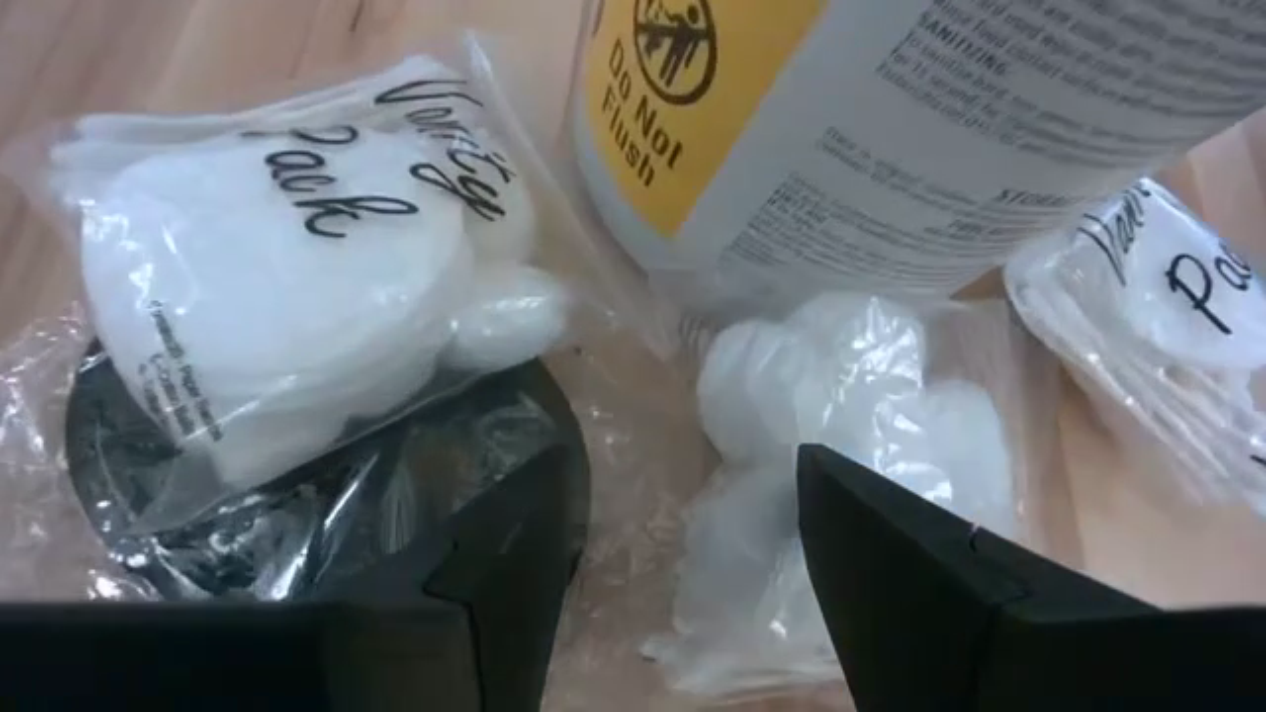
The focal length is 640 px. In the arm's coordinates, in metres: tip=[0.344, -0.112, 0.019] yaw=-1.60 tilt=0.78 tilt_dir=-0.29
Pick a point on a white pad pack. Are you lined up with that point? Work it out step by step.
White pad pack: at (277, 315)
Going straight down, the gripper lands at: (656, 501)
Gap right in the image ≈ -0.068 m
Gap up in the image ≈ 0.019 m
Image right, in the arm's axes = (cos(yaw), sin(yaw)) = (cos(-1.60), sin(-1.60)) = (-0.029, -1.000)
Image up, in the arm's axes = (-sin(yaw), cos(yaw)) = (1.000, -0.029)
Move = gap right × image right + gap up × image up = -0.068 × (-0.029, -1.000) + 0.019 × (1.000, -0.029) = (0.021, 0.067) m
Target = tip + move = (0.344, -0.112) + (0.021, 0.067) = (0.365, -0.045) m
Length of the move = √(0.021² + 0.067²) = 0.070 m
Lined up (within 0.02 m)? 0.070 ≥ 0.02, so no
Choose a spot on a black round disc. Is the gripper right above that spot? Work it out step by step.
Black round disc: at (297, 525)
Going straight down, the gripper lands at: (656, 501)
Gap right in the image ≈ -0.063 m
Gap up in the image ≈ -0.009 m
Image right, in the arm's axes = (cos(yaw), sin(yaw)) = (cos(-1.60), sin(-1.60)) = (-0.029, -1.000)
Image up, in the arm's axes = (-sin(yaw), cos(yaw)) = (1.000, -0.029)
Move = gap right × image right + gap up × image up = -0.063 × (-0.029, -1.000) + (-0.009) × (1.000, -0.029) = (-0.007, 0.063) m
Target = tip + move = (0.344, -0.112) + (-0.007, 0.063) = (0.337, -0.049) m
Length of the move = √((-0.007)² + 0.063²) = 0.063 m
Lined up (within 0.02 m)? 0.063 ≥ 0.02, so no
